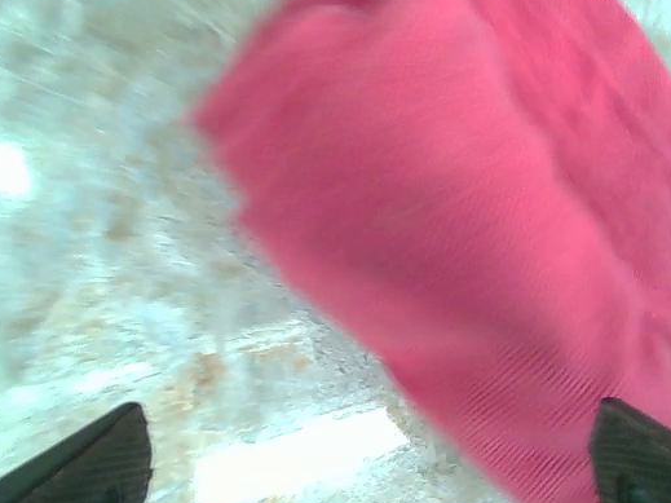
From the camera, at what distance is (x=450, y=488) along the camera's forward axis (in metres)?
0.22

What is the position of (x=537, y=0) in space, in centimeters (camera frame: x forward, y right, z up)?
(18.5, 7.6, 9.4)

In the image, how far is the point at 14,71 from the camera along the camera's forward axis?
0.16 meters

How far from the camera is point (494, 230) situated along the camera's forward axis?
0.519ft

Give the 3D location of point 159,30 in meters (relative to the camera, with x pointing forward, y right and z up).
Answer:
(0.165, -0.056, 0.071)

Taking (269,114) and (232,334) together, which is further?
(232,334)

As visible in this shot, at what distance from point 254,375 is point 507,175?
11.6 cm

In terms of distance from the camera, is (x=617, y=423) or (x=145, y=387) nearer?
(x=617, y=423)

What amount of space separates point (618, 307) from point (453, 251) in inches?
2.82

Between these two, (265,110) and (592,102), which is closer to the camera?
(265,110)

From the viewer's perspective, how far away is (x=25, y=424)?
0.18 metres

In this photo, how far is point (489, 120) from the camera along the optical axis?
0.16m

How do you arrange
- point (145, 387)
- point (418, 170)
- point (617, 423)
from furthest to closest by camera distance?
point (145, 387) > point (418, 170) > point (617, 423)

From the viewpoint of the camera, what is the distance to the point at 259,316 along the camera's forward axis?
0.619 ft

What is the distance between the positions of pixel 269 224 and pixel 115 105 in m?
0.06

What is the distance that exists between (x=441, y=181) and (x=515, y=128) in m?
0.04

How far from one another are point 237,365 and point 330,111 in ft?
0.32

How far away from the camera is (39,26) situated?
0.16m

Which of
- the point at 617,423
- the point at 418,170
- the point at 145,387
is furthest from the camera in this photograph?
the point at 145,387

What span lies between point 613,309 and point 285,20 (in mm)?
153

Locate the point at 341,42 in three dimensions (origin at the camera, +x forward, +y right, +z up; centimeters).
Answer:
(15.6, 0.2, 6.4)

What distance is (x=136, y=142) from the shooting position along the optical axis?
16.9 cm

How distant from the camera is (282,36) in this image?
16.2 cm
